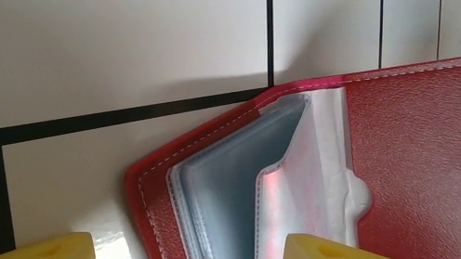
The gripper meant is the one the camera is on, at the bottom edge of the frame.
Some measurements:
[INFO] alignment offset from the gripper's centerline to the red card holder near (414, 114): 87 mm to the right, then 11 mm up
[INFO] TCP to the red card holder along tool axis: 58 mm
